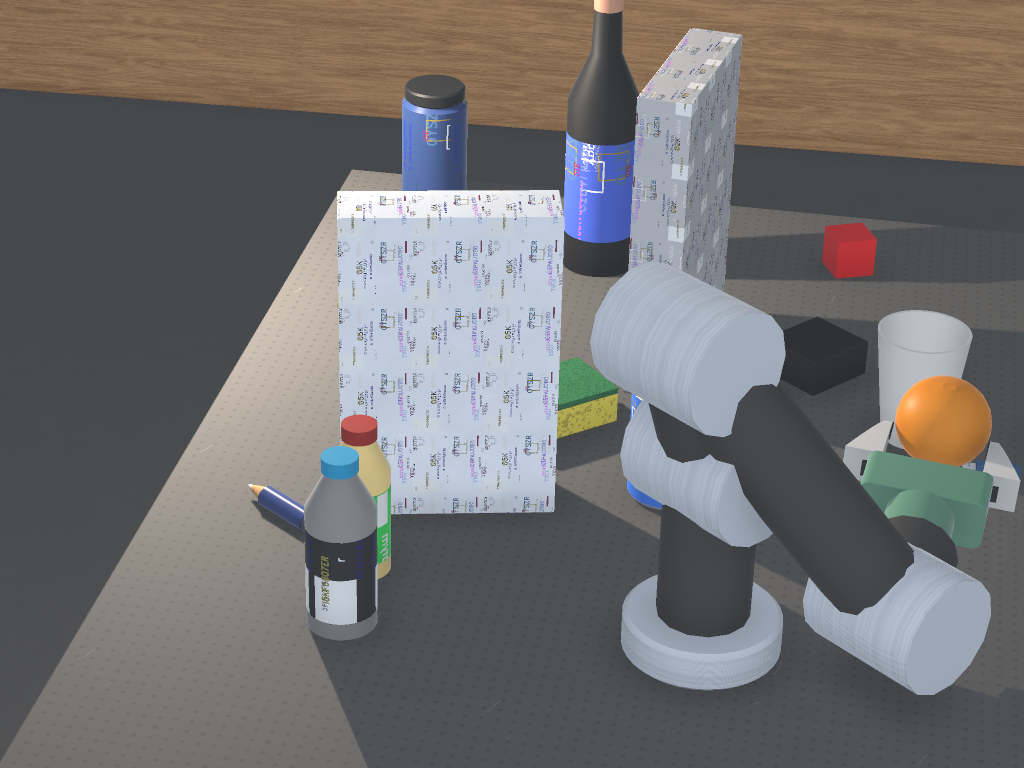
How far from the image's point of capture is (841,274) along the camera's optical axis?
2.538 meters

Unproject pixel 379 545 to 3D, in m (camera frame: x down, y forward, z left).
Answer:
(0.135, 2.008, 0.111)

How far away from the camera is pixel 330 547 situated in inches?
74.90

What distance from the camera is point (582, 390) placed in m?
2.241

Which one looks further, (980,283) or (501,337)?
(980,283)

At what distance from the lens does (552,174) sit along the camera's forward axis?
4689mm

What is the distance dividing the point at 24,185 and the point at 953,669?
307.0 cm

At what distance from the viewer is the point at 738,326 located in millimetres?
1731

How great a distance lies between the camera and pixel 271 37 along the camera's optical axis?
4.870 m

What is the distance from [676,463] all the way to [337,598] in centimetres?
30.3

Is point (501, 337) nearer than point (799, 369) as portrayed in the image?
Yes

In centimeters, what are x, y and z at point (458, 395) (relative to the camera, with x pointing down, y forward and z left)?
(1.0, 205.8, 4.6)

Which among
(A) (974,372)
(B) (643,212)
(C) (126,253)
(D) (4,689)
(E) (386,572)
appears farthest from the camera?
(C) (126,253)

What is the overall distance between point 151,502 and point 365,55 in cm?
152.8

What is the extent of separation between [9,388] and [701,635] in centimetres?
223.1

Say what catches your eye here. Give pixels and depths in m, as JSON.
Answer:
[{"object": "box", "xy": [454, 342], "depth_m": 2.033}]

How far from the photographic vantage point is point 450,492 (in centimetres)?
210.5

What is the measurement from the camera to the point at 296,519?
2.078 meters
